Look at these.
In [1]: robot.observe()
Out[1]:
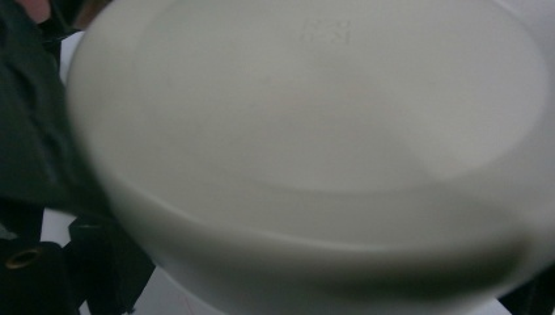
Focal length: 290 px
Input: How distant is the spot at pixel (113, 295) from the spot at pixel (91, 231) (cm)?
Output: ~1.6cm
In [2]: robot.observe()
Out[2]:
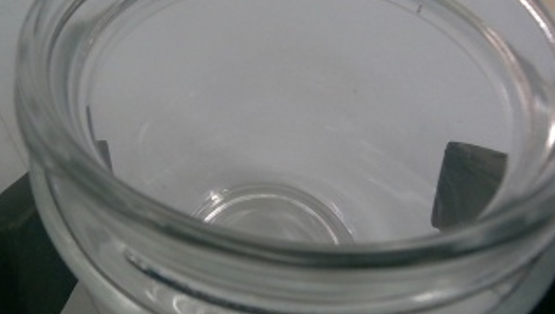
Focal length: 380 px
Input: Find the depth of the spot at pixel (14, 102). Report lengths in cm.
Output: ~17.9cm
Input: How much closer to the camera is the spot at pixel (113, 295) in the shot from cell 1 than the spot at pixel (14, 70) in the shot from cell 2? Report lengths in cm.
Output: 12.7cm
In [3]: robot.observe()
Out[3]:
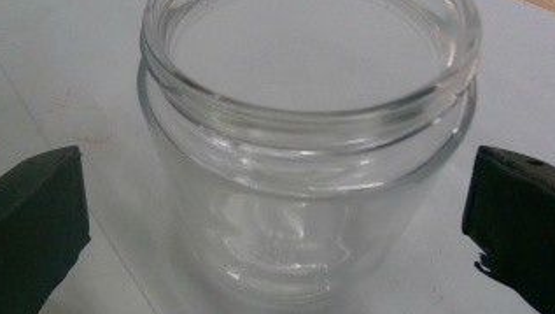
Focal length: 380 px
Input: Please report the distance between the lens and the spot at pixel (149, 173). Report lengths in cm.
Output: ~18.3cm
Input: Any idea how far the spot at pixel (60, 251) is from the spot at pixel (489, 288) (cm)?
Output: ~15.2cm
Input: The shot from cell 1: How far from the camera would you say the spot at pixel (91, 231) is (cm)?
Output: ~6.1cm
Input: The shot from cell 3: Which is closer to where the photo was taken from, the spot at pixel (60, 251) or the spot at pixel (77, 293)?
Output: the spot at pixel (60, 251)
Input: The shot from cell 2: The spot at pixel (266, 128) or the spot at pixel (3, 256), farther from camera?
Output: the spot at pixel (266, 128)
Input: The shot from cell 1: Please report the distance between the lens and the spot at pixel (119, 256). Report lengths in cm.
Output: ~6.5cm
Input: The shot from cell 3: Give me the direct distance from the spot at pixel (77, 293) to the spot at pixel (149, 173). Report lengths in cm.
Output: ~6.1cm
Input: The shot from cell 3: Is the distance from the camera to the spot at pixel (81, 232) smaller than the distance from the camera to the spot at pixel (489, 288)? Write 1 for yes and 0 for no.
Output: 1
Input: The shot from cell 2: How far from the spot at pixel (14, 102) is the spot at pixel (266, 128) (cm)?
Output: ~12.9cm
